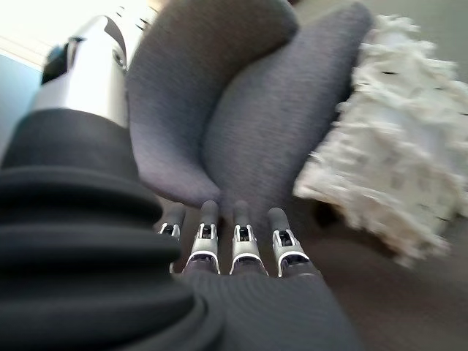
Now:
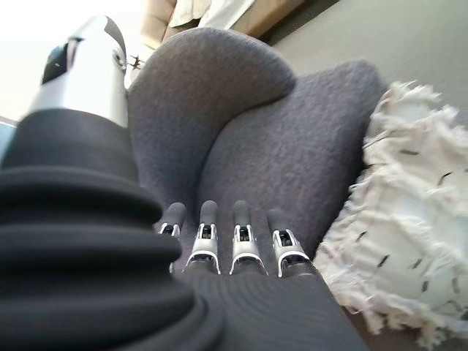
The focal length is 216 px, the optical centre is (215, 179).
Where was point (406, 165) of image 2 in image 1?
[385, 83]
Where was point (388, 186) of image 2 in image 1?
[369, 100]
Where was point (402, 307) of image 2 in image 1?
[374, 197]
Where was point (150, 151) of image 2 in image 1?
[159, 100]
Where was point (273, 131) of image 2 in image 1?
[276, 71]
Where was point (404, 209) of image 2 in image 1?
[380, 117]
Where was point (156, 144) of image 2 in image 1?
[165, 94]
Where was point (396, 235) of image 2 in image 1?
[372, 138]
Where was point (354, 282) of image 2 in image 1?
[335, 180]
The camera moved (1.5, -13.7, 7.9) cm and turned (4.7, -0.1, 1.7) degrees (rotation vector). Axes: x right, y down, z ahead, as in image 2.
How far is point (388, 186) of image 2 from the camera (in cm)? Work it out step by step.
In image 1: (369, 100)
Lens distortion: small
With the camera's turn undone = (369, 100) rotated by (-4.7, 0.1, -1.7) degrees = (363, 115)
Shift in y = 115 - 186 = -71 px
Pixels from centre = 115 - 179 = -64 px
Depth = (focal length · move down - pixels from centre · move ahead) / shift = (216 · (-13.7) - (-64) · 7.9) / (-71) = (-2959.2 - (-505.6)) / (-71) = -2453.6 / (-71) = 34.6 cm
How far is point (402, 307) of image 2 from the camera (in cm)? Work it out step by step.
In image 1: (374, 197)
Lens distortion: small
With the camera's turn undone = (374, 197) rotated by (-4.7, 0.1, -1.7) degrees = (377, 210)
Shift in y = 210 - 307 = -97 px
Pixels from centre = 210 - 179 = 31 px
Depth = (focal length · move down - pixels from centre · move ahead) / shift = (216 · (-13.7) - 31 · 7.9) / (-97) = (-2959.2 - 244.9) / (-97) = -3204.1 / (-97) = 33.0 cm
